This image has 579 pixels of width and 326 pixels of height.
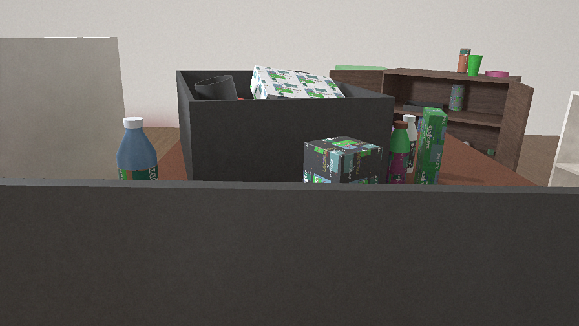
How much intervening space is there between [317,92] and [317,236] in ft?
1.736

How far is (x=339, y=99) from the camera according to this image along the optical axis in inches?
29.26

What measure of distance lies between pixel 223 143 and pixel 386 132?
0.332 meters

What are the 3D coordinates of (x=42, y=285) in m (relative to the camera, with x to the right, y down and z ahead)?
(-0.260, 0.129, 0.412)

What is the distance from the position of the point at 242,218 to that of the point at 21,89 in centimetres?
73.4

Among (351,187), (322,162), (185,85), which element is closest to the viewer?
(351,187)

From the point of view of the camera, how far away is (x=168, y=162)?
1.045 meters

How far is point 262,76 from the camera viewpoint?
2.857 ft

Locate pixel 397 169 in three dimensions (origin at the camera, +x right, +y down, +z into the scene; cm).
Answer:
(24.1, 1.5, 86.8)

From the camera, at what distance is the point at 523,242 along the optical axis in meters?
0.412

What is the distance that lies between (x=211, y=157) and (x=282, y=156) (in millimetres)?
133

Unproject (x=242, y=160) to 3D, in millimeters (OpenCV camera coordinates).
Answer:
(-87, -5, 722)

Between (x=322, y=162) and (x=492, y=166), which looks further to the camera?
(x=492, y=166)

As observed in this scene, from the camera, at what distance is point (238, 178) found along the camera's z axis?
730 mm

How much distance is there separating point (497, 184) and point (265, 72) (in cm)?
62.3

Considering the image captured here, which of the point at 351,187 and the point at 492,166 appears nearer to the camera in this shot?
the point at 351,187

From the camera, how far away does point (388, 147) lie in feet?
2.656

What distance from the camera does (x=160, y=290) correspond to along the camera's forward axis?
418mm

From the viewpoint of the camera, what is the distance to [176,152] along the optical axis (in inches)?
44.55

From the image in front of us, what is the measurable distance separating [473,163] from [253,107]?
723 millimetres

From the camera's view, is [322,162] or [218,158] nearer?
[322,162]

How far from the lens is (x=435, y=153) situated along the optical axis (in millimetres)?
829

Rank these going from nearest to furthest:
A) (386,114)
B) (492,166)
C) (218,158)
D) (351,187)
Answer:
(351,187)
(218,158)
(386,114)
(492,166)
